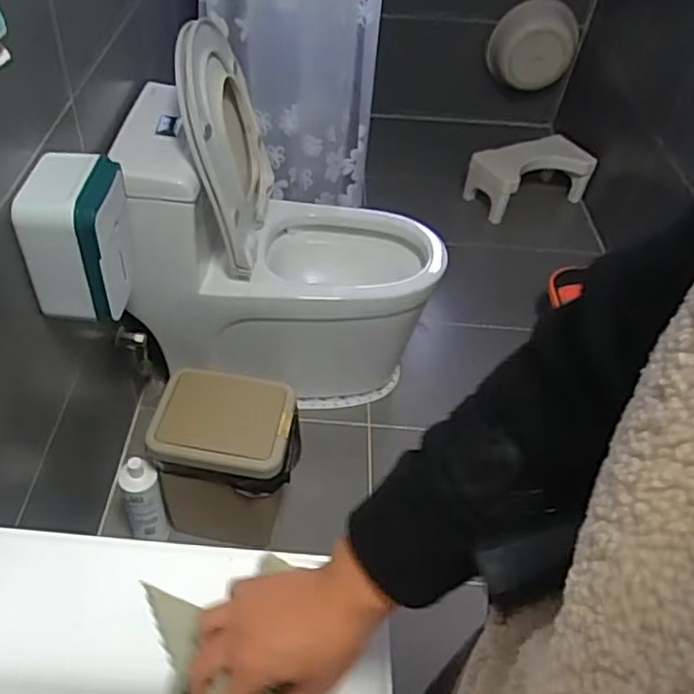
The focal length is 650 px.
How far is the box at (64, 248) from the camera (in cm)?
98.8
